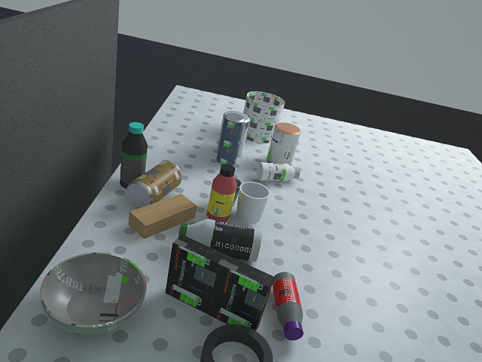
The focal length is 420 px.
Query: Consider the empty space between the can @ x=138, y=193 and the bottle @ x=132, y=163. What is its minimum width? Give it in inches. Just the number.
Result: 0.3
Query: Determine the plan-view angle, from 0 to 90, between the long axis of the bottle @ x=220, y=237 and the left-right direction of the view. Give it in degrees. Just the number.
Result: 3
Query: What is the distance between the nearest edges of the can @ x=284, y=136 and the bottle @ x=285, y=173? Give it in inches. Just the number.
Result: 1.5
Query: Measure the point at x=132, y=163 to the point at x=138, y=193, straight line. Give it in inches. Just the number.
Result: 3.1
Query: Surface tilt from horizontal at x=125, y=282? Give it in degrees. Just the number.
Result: 43
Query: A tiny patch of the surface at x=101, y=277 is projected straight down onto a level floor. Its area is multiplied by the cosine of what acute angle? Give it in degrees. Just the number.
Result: 39
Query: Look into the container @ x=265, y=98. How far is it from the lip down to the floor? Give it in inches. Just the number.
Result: 4.8
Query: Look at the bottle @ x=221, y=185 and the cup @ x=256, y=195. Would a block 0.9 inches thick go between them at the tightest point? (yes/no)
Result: no
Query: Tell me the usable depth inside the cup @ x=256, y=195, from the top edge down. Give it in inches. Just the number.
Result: 2.5
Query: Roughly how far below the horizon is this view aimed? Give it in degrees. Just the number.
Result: 30
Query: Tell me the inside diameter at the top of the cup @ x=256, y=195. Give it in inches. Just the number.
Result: 2.4
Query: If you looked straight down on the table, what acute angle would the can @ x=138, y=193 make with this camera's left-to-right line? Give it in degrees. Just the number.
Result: 66
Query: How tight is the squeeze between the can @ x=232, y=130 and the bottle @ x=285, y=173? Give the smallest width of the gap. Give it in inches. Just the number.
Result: 2.5
